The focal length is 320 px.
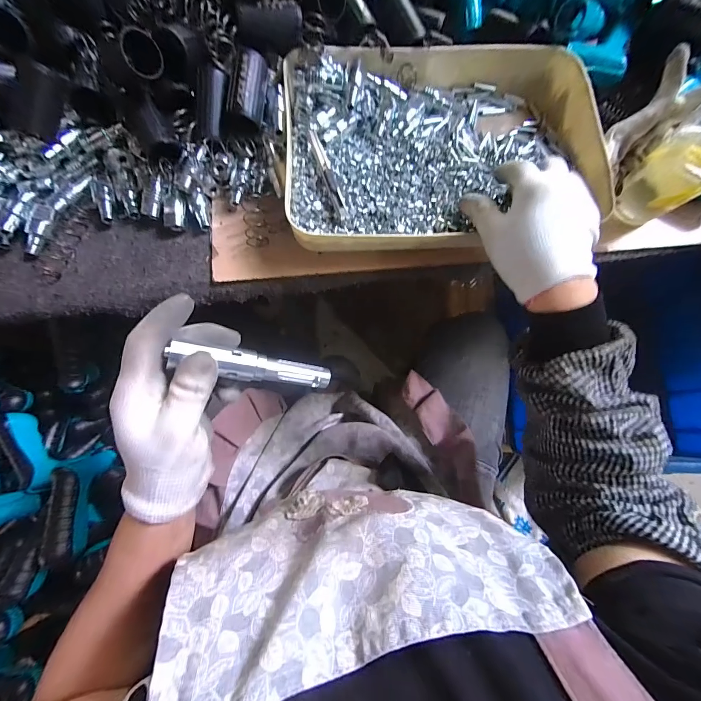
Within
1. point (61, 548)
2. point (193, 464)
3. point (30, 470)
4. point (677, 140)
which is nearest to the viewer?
point (193, 464)

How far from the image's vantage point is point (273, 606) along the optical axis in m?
0.194

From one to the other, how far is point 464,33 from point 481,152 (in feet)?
0.549

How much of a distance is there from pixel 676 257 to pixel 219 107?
0.738 m

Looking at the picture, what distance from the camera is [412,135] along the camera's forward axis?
359 millimetres

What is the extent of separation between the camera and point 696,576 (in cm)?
21.1

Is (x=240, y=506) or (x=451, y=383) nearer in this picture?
(x=240, y=506)

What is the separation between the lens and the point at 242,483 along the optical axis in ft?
1.403

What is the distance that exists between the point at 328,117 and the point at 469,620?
448mm

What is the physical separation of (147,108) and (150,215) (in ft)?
0.315

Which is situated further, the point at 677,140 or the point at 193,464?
the point at 677,140

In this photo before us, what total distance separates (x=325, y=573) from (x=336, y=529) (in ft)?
0.097

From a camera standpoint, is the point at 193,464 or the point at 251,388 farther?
the point at 251,388

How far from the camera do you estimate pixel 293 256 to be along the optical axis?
34.3cm

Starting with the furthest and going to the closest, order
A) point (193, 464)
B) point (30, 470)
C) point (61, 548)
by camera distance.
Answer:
point (30, 470) → point (61, 548) → point (193, 464)

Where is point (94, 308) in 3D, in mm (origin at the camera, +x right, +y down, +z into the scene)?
(-271, -44, 337)

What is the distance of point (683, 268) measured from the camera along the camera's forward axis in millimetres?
541

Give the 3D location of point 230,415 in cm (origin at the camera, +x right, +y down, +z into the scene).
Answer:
(-17.8, 9.6, 47.3)

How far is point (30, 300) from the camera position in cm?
33.0

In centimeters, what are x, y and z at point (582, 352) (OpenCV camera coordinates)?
(17.7, 0.2, 24.4)

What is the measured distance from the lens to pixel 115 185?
0.339 metres

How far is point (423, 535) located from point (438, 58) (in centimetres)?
47.7

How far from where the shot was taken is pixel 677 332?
0.553 meters
